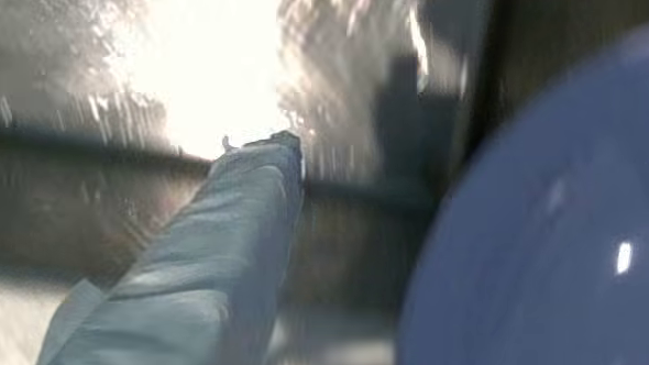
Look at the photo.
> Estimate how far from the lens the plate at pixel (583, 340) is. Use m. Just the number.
0.199
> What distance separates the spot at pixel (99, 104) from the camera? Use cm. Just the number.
41.2
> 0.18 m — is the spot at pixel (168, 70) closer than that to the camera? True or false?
false
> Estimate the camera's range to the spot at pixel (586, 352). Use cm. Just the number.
19.9
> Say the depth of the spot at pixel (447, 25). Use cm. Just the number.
41.3
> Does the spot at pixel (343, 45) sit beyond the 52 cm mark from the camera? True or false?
false
